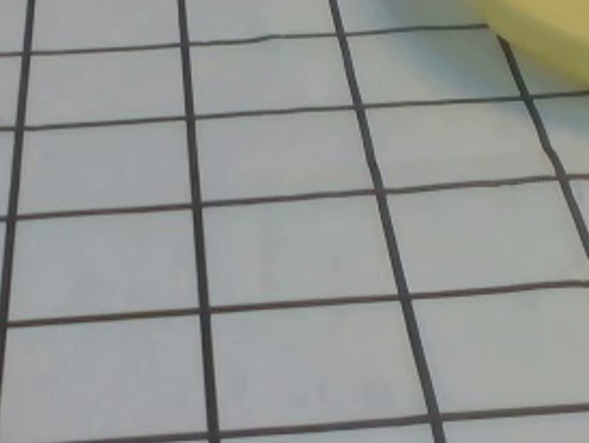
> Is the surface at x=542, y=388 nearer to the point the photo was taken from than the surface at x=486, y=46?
Yes
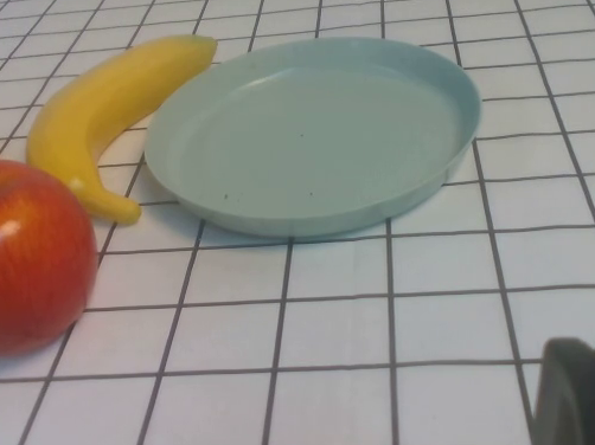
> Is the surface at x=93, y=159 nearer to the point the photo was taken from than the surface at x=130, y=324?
No
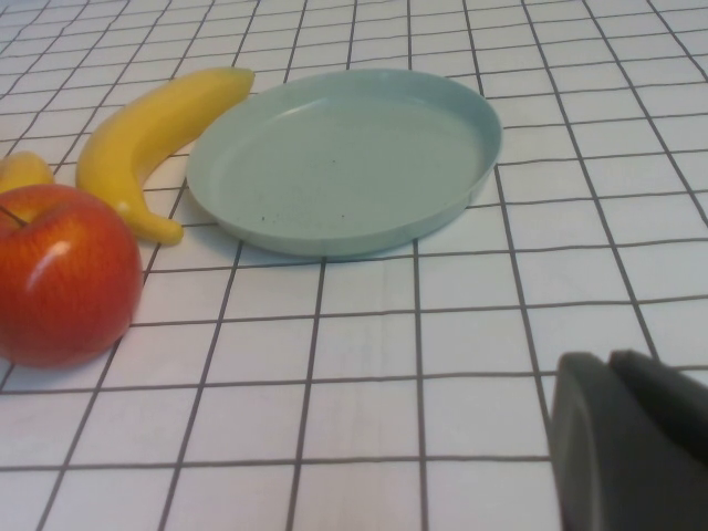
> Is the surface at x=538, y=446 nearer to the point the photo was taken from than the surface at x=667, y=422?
No
